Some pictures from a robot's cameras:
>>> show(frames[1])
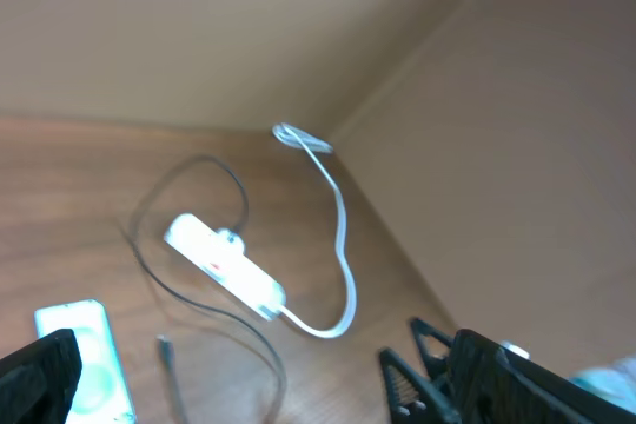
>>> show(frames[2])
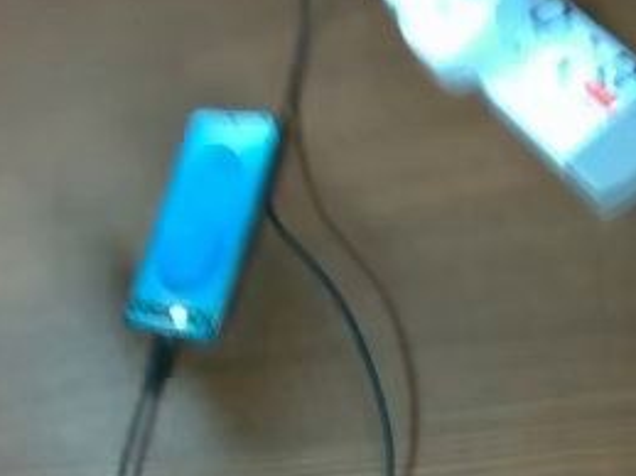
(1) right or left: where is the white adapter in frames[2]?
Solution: right
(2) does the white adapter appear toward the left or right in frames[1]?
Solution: left
